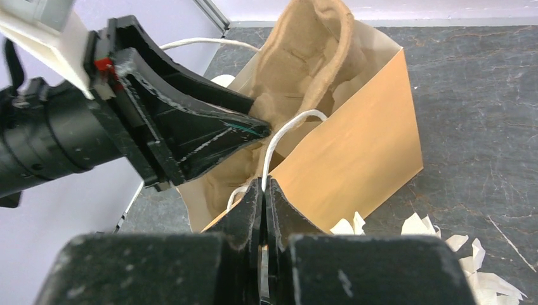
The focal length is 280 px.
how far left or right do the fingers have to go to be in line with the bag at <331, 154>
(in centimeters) Looks like 5.6 centimeters right.
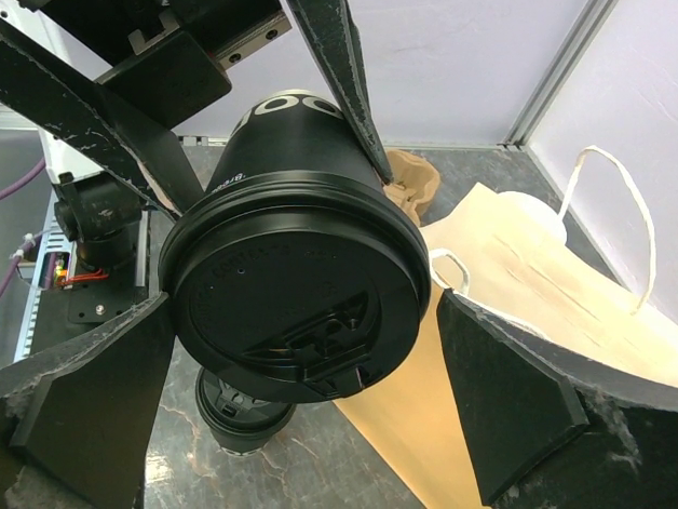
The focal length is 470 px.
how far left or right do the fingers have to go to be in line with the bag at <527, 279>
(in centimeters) Looks like 18.3 centimeters right.
